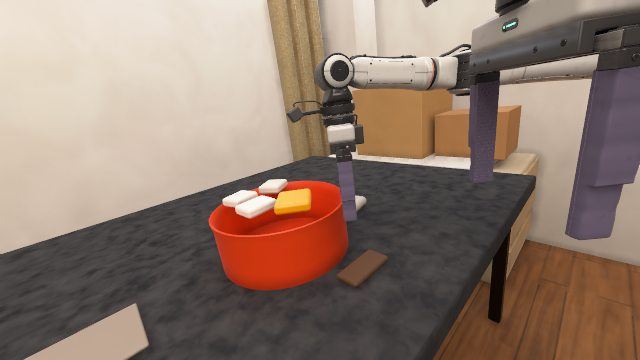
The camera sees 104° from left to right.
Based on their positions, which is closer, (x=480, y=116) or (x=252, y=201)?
(x=480, y=116)

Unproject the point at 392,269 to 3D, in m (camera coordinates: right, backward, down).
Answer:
(0.168, -0.583, 0.207)

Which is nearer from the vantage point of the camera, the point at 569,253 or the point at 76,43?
the point at 76,43

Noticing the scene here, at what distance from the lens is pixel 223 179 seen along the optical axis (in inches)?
70.03

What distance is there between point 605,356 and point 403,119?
4.545ft

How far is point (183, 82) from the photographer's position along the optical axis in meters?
1.53

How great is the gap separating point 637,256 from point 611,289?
331 mm

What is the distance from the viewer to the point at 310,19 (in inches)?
76.11

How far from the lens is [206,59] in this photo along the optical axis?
160.3 cm

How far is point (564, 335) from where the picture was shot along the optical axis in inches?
43.43

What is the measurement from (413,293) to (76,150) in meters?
1.63

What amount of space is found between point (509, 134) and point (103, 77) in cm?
215.5

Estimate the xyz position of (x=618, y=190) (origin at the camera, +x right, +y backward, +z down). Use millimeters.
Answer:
(206, -173, 7)

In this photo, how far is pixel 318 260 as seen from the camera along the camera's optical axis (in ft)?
1.91

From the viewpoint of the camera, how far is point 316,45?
1996 millimetres

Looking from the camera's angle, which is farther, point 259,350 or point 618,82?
point 259,350

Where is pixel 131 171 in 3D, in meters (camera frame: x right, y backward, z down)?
(-1.061, -1.415, -0.048)

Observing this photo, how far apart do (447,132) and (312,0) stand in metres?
1.47

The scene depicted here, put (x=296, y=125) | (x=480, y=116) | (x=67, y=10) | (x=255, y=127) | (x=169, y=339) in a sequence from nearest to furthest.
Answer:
1. (x=480, y=116)
2. (x=169, y=339)
3. (x=67, y=10)
4. (x=255, y=127)
5. (x=296, y=125)

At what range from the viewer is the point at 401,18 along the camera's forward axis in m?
1.95

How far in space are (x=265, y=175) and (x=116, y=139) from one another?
2.652 feet

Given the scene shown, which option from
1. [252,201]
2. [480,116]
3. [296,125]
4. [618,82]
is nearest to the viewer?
[618,82]

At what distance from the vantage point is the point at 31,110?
3.733ft
